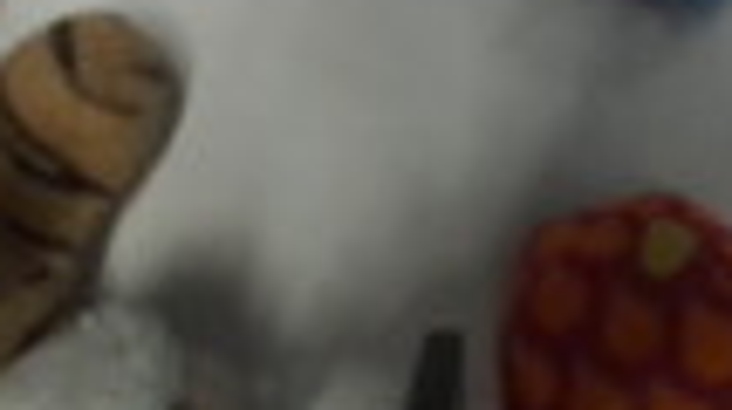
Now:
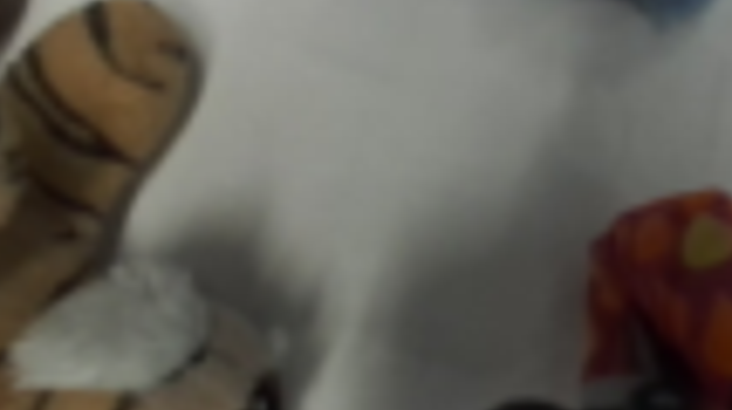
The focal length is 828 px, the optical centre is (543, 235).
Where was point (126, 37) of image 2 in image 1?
[94, 59]
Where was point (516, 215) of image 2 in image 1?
[522, 235]
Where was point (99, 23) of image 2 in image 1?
[65, 45]
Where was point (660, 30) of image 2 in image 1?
[674, 31]
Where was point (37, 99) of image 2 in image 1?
[0, 130]
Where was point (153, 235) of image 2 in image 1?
[133, 270]
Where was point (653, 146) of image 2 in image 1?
[669, 158]
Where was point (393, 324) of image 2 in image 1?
[393, 355]
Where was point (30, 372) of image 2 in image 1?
out of view
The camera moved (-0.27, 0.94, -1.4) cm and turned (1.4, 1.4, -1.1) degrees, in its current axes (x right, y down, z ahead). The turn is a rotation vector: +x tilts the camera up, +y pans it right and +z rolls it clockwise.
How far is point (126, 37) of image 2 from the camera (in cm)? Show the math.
Same point in image 1: (94, 59)
Lens distortion: small
Corrected for the turn = (94, 59) rotated by (-1.4, -1.4, 1.1) degrees = (73, 69)
Shift in x = 73 - 126 = -53 px
Pixels from centre = 73 - 543 = -470 px
Depth = (focal length · move right - pixels from centre · move ahead) / shift = (828 · (-0.27) - (-470) · (-1.4)) / (-53) = (-223.56 - 658) / (-53) = -881.56 / (-53) = 16.6 cm
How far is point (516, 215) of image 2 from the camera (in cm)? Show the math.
Same point in image 1: (522, 235)
Lens distortion: small
Corrected for the turn = (522, 235) rotated by (-1.4, -1.4, 1.1) degrees = (502, 255)
Shift in y = 255 - 215 = 40 px
Pixels from centre = 255 - 235 = 20 px
Depth = (focal length · move down - pixels from centre · move ahead) / shift = (828 · 0.94 - 20 · (-1.4)) / 40 = (778.32 - (-28)) / 40 = 806.32 / 40 = 20.2 cm
